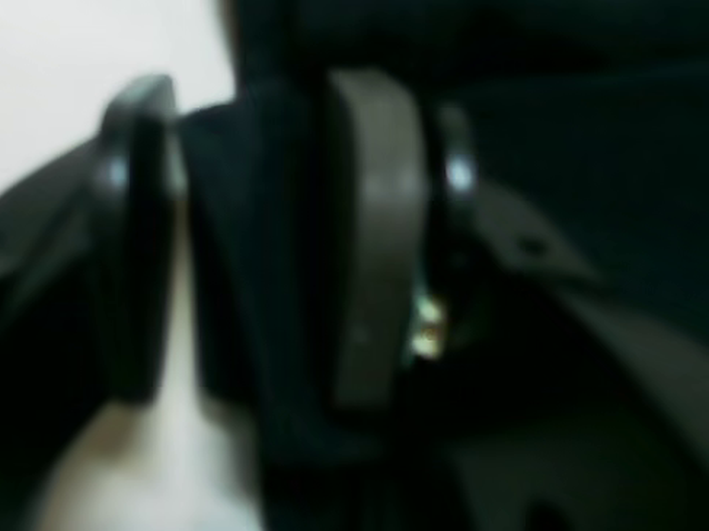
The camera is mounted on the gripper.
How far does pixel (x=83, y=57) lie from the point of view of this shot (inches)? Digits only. 4.7
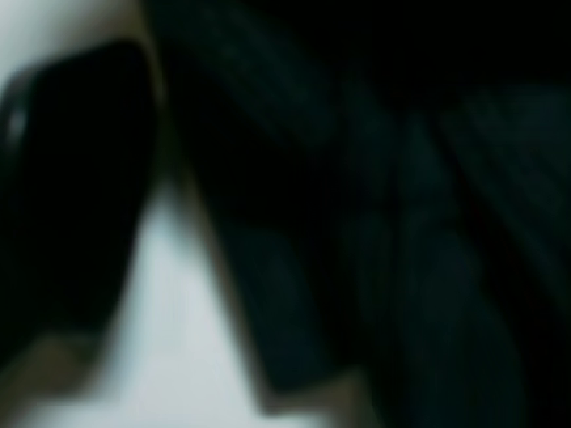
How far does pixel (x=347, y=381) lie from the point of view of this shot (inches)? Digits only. 6.3
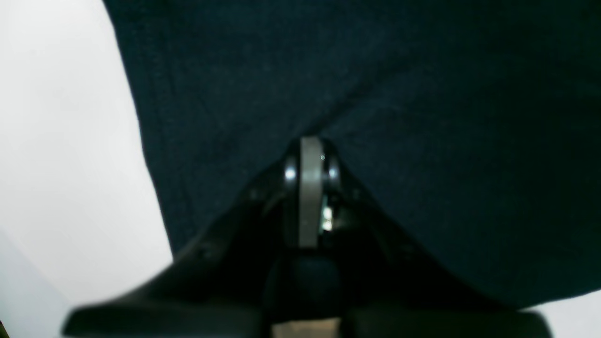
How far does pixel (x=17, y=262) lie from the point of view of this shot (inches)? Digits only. 5.4
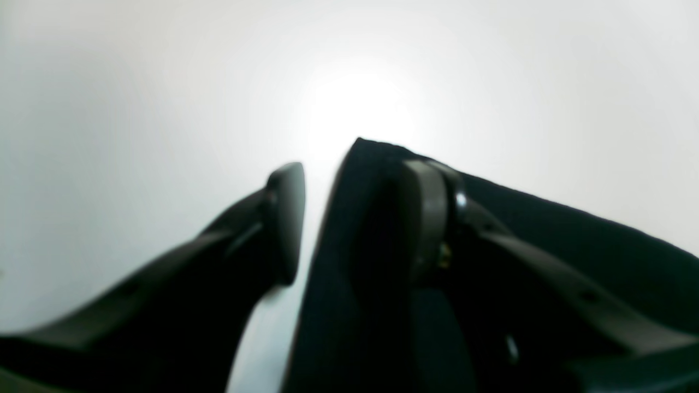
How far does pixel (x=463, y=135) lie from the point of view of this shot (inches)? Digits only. 5.7
